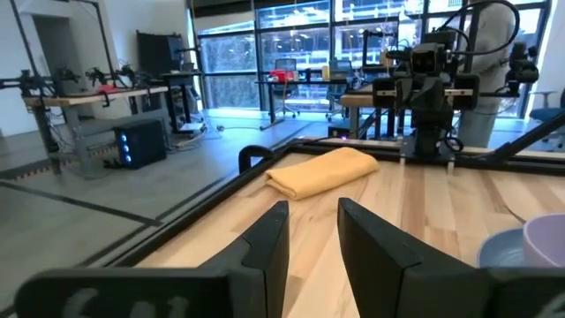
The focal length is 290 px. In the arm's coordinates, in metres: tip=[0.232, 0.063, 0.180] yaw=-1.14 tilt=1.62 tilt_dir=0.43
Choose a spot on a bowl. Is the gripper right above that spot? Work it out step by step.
Bowl: pixel (544, 229)
Going straight down, the gripper lands: below the picture
Gap right in the picture ≈ 0.266 m
Gap up in the picture ≈ 0.173 m
Picture right, in the arm's axes = (cos(yaw), sin(yaw)) = (cos(-1.14), sin(-1.14)) = (0.418, -0.909)
Picture up, in the arm's axes = (-sin(yaw), cos(yaw)) = (0.909, 0.418)
Move = gap right × picture right + gap up × picture up = 0.266 × (0.418, -0.909) + 0.173 × (0.909, 0.418) = (0.268, -0.169) m
Goal = tip + move = (0.232, 0.063) + (0.268, -0.169) = (0.500, -0.106) m
Length of the move = √(0.268² + (-0.169)²) = 0.317 m
Lined up (within 0.02 m)? 0.317 ≥ 0.02, so no
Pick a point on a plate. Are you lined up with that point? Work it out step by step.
Plate: pixel (500, 252)
Going straight down, the gripper lands: below the picture
Gap right in the picture ≈ 0.253 m
Gap up in the picture ≈ 0.203 m
Picture right, in the arm's axes = (cos(yaw), sin(yaw)) = (cos(-1.14), sin(-1.14)) = (0.418, -0.909)
Picture up, in the arm's axes = (-sin(yaw), cos(yaw)) = (0.909, 0.418)
Move = gap right × picture right + gap up × picture up = 0.253 × (0.418, -0.909) + 0.203 × (0.909, 0.418) = (0.290, -0.145) m
Goal = tip + move = (0.232, 0.063) + (0.290, -0.145) = (0.522, -0.082) m
Length of the move = √(0.290² + (-0.145)²) = 0.324 m
Lined up (within 0.02 m)? 0.324 ≥ 0.02, so no
